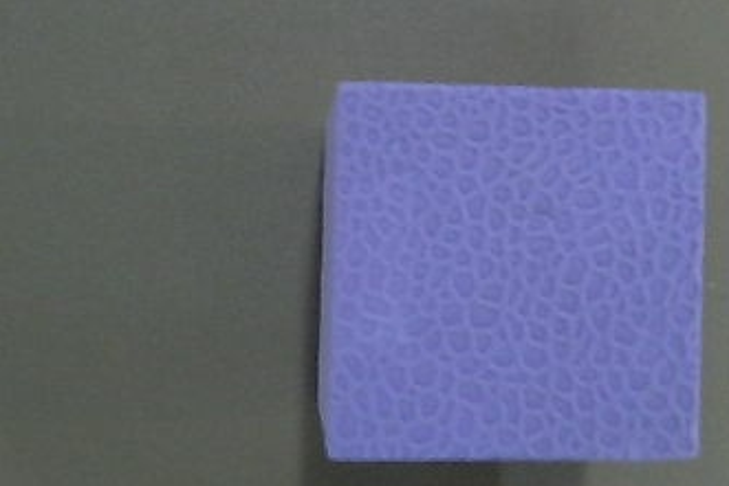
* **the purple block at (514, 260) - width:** 6.1 cm.
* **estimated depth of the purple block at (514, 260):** 16.3 cm.
